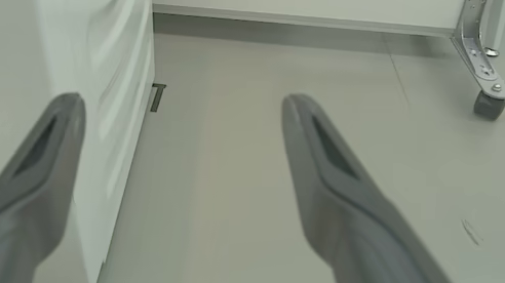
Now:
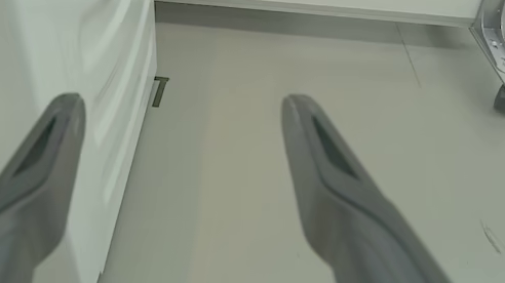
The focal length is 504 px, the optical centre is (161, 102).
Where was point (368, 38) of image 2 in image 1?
[356, 48]
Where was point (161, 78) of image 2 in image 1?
[158, 85]
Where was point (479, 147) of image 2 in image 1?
[460, 148]
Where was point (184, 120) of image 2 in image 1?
[181, 124]
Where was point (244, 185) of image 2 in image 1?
[238, 183]
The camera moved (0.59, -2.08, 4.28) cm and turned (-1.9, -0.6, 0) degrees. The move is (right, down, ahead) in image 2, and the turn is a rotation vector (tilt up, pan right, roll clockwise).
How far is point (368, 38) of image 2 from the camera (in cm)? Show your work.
Match in image 1: (356, 48)
Lens distortion: small
Corrected for the turn = (356, 48) rotated by (1.9, 0.6, 0) degrees = (363, 31)
Disparity in y = 31 − 38 = -7 px, too small to triangulate
Depth ≈ 100.5 cm
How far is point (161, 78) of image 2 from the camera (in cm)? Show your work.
Match in image 1: (158, 85)
Lens distortion: small
Corrected for the turn = (158, 85) rotated by (1.9, 0.6, 0) degrees = (163, 68)
Disparity in y = 68 − 78 = -10 px
Pixels from centre = 68 − 102 = -34 px
Depth = (focal length × move down − pixels from centre × move ahead) / disparity = (504 × (-2.08) − (-34) × 4.28) / (-10) = (-1048.32 − (-145.52)) / (-10) = -902.8 / (-10) = 90.3 cm
